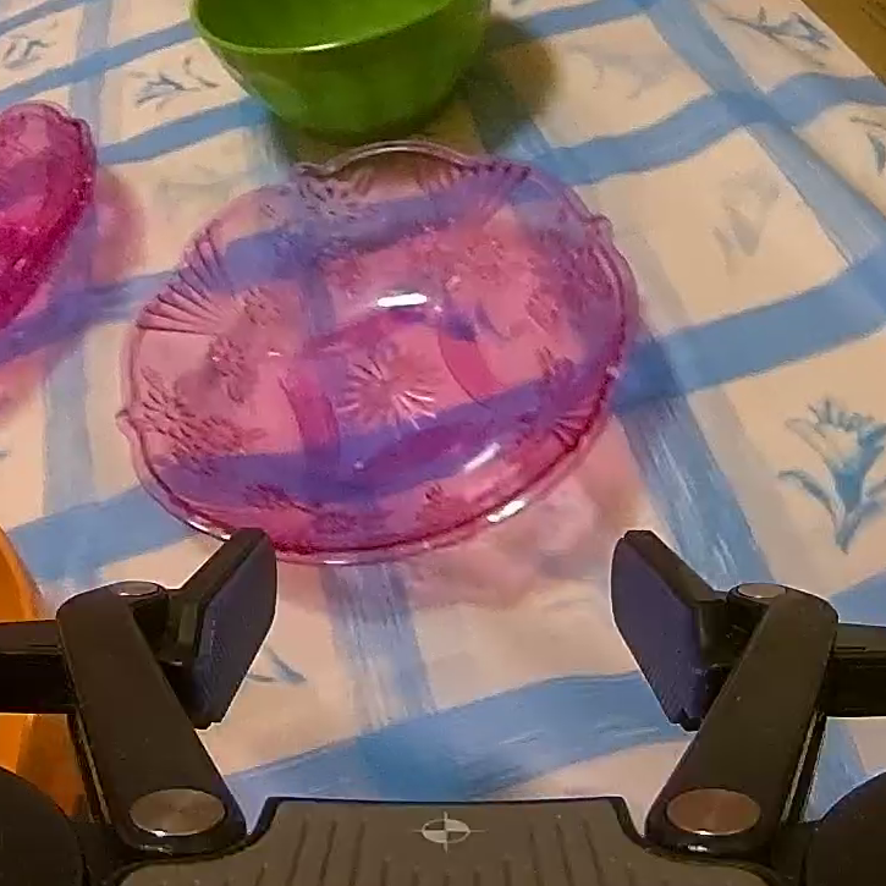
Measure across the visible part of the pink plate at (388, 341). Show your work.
Actual size ≈ 18.1 cm
Edges: (128, 433), (628, 273)
Size in pixels = sqrt((628 - 128)^2 + (433 - 273)^2) = 525 px
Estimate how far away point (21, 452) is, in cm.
35.6
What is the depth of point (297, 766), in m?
0.253
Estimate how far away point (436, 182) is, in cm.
38.2
